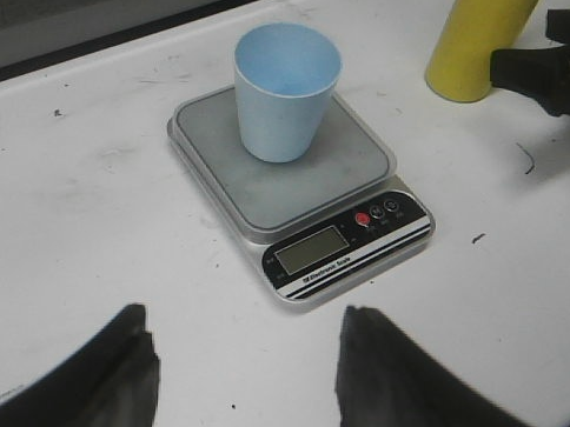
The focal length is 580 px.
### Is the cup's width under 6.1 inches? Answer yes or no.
yes

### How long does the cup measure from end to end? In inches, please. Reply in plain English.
The physical length of the cup comes to roughly 3.9 inches.

